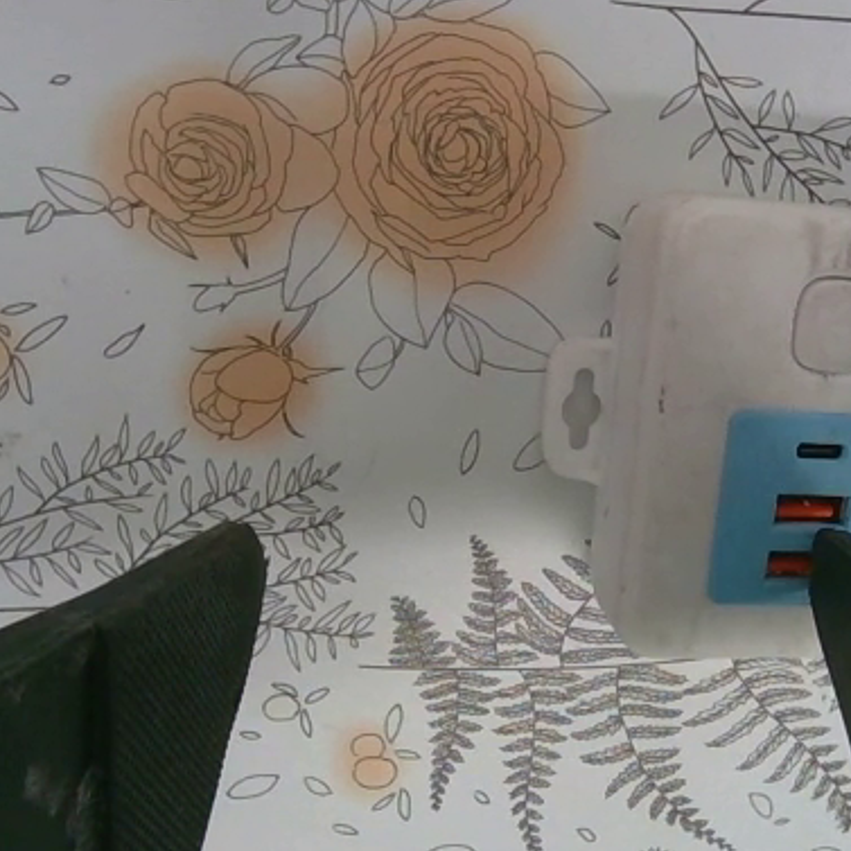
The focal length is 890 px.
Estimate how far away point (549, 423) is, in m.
0.169
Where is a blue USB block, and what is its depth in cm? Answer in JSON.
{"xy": [806, 475], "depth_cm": 14.7}
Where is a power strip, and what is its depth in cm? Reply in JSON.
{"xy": [755, 305], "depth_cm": 13.8}
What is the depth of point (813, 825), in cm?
20.2
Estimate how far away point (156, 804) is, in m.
0.109
